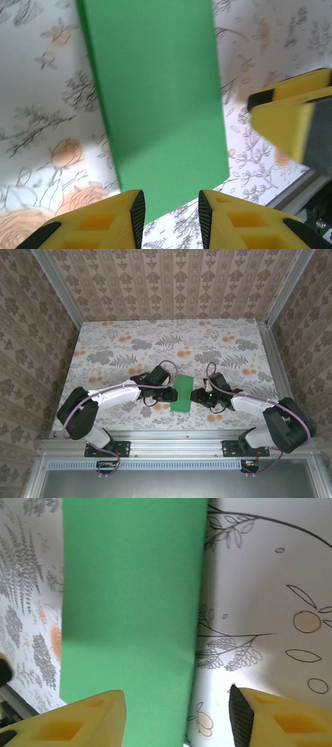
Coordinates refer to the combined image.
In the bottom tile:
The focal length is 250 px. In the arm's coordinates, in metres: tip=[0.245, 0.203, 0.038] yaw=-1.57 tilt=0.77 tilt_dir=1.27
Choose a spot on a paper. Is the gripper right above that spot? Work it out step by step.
Paper: pixel (129, 591)
Going straight down, the gripper lands at: (221, 672)
Error right in the image ≈ -0.051 m
Error up in the image ≈ 0.032 m
Image right, in the arm's axes = (cos(yaw), sin(yaw)) = (cos(-1.57), sin(-1.57)) = (0.001, -1.000)
Image up, in the arm's axes = (-sin(yaw), cos(yaw)) = (1.000, 0.001)
Move = error right × image right + error up × image up = -0.051 × (0.001, -1.000) + 0.032 × (1.000, 0.001) = (0.032, 0.051) m
New position = tip + move = (0.245, 0.203) + (0.032, 0.051) = (0.277, 0.254) m
Length of the move = √(0.032² + 0.051²) = 0.060 m
Lined up (within 0.02 m)? 0.060 ≥ 0.02, so no
